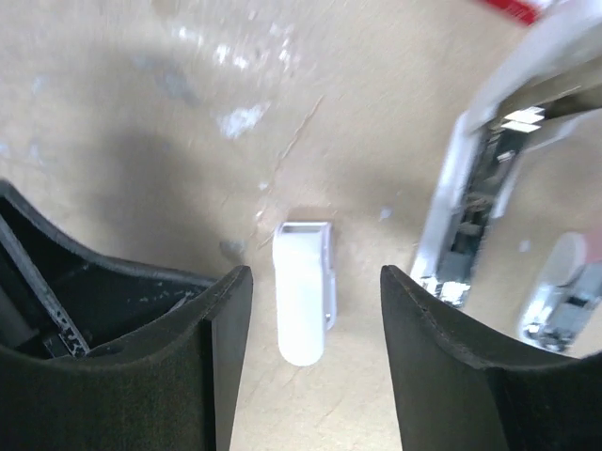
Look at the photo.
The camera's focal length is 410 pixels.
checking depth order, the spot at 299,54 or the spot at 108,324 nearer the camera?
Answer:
The spot at 108,324.
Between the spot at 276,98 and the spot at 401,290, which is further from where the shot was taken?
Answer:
The spot at 276,98.
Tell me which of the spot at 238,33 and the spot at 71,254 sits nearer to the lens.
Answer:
The spot at 71,254.
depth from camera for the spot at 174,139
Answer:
8 inches.
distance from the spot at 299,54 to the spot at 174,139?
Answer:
3 inches.
